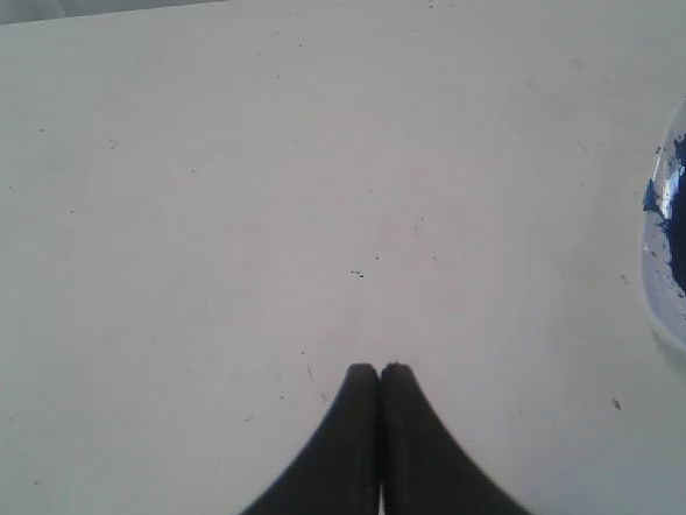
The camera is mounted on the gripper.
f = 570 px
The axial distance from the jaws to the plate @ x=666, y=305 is 6.0 inches.
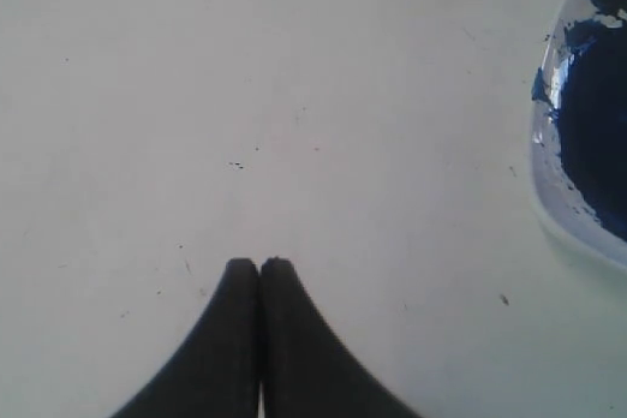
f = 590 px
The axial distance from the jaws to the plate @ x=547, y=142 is 7.2 inches.
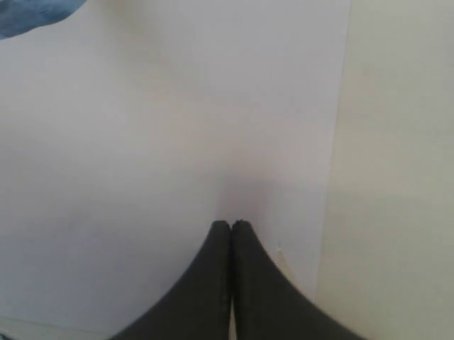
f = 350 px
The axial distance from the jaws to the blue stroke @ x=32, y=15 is 2.5 inches.
